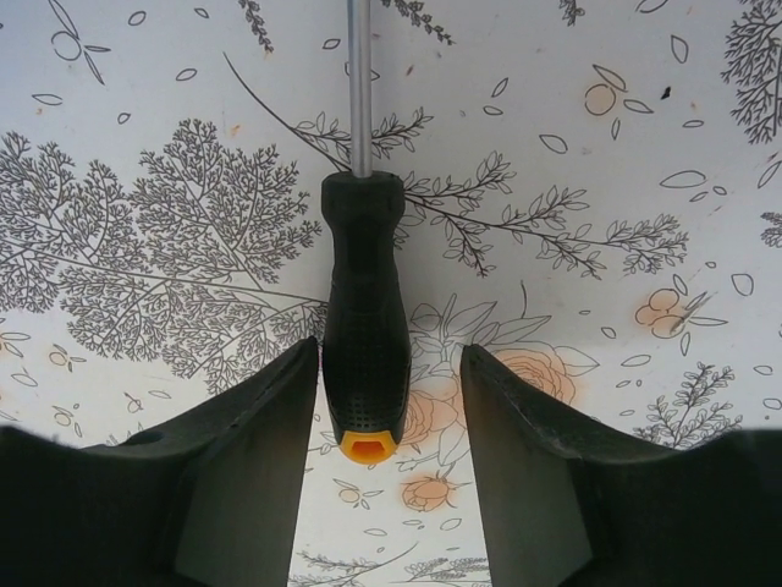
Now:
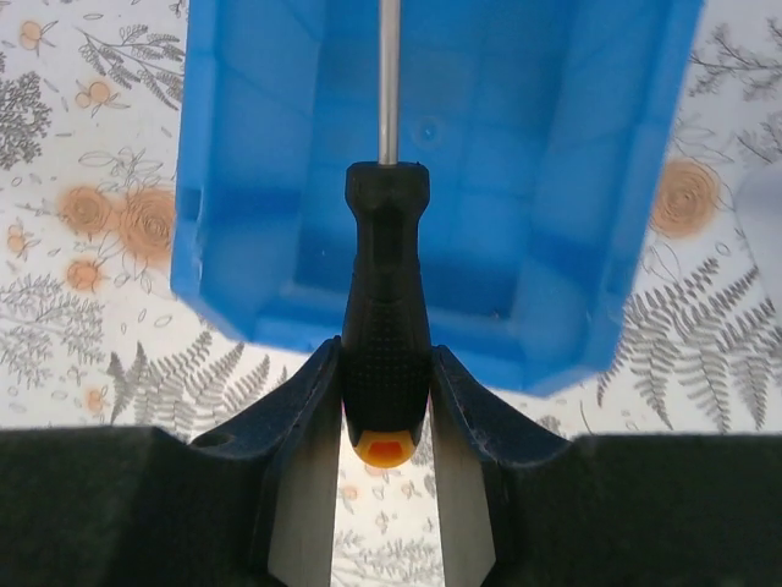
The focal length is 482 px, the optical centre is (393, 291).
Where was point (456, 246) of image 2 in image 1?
out of view
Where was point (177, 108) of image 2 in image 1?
out of view
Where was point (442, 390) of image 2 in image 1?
on the gripper
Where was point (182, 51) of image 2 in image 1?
out of view
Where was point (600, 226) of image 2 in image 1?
out of view
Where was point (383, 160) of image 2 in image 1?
moved
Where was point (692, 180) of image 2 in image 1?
out of view
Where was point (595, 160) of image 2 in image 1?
out of view
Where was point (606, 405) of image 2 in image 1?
[281, 40]
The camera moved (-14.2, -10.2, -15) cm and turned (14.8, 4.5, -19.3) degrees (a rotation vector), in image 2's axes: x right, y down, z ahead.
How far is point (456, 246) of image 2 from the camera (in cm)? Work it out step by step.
Same point in image 1: out of view, so can't triangulate
Estimated depth ≈ 26.4 cm
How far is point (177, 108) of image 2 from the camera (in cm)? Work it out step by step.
Same point in image 1: out of view, so can't triangulate
Estimated depth ≈ 26.5 cm
